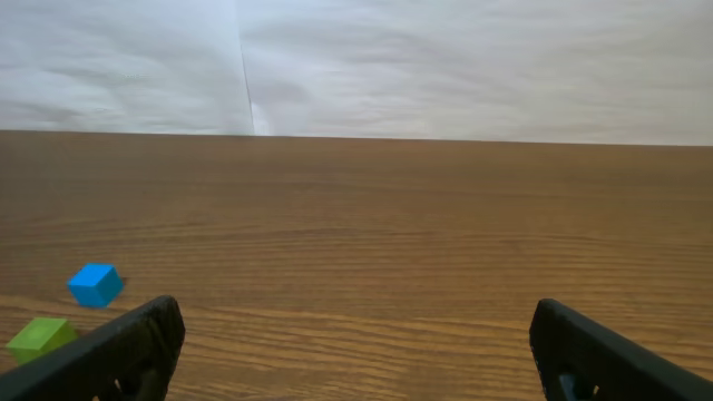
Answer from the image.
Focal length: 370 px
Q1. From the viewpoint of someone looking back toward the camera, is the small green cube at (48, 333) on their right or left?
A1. right

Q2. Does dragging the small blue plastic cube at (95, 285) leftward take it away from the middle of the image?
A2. yes

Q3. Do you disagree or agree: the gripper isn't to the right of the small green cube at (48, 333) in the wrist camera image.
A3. disagree

